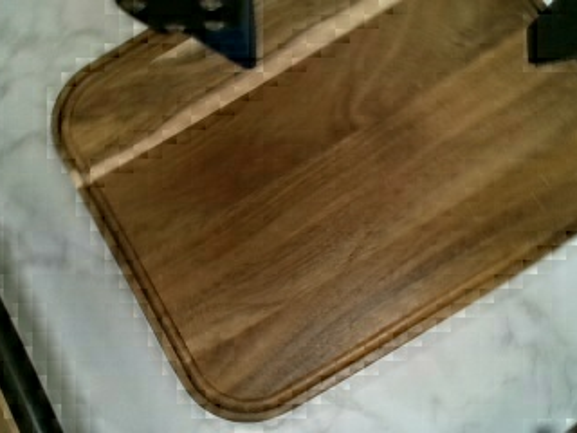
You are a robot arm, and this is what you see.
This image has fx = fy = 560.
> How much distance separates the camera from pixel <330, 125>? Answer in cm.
43.0 centimetres
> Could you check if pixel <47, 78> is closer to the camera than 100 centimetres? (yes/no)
Yes
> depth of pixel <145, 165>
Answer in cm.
43.3 centimetres
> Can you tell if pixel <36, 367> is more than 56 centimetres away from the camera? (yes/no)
No
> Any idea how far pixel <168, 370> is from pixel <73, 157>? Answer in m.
0.184 metres
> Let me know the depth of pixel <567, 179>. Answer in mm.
420 millimetres
